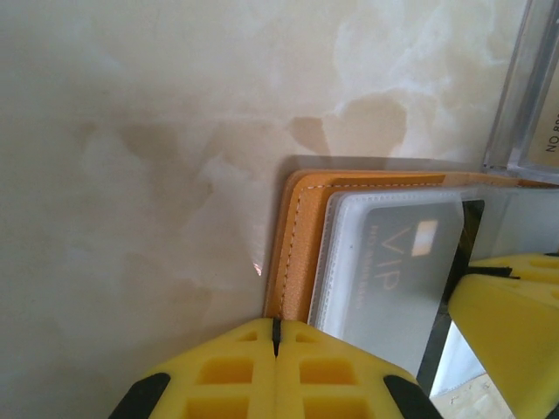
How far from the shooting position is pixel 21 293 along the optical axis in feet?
0.200

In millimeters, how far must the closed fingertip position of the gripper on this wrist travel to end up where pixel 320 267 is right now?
23

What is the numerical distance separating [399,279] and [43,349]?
0.090 metres

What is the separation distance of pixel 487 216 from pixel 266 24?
0.314 ft

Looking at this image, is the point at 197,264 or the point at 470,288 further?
the point at 470,288

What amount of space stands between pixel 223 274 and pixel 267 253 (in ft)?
0.041

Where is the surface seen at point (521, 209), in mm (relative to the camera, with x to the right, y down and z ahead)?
(91, -1, 125)

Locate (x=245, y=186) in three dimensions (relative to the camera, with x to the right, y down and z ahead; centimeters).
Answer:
(-0.6, -0.6, 7.8)

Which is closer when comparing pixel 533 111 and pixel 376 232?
pixel 376 232

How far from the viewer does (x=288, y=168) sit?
0.082 meters

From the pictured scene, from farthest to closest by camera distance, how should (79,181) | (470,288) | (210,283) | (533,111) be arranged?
(533,111) > (470,288) > (210,283) > (79,181)

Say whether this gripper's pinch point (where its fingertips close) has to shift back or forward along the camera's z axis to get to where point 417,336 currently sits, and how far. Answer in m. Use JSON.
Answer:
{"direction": "forward", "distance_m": 0.025}

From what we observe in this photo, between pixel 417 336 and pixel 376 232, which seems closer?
pixel 376 232

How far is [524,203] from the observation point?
0.125 metres

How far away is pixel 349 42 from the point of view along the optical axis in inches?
3.14

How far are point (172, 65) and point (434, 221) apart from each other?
0.082 metres

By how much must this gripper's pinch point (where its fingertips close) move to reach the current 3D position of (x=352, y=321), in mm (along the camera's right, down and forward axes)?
(22, -3, 4)

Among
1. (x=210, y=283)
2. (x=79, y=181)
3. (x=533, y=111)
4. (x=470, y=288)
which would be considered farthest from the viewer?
(x=533, y=111)

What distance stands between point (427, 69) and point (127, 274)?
3.71 inches

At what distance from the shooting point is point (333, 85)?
0.081m

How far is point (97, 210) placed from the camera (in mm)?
63

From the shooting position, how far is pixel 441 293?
4.61 inches

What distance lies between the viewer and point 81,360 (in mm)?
71

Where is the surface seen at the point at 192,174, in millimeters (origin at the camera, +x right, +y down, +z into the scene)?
(-17, -8, 70)

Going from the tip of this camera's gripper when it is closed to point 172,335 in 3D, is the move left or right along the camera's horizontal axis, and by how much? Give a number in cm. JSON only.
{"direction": "left", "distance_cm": 2.5}

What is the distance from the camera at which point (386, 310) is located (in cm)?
10.3

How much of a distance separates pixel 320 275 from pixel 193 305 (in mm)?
33
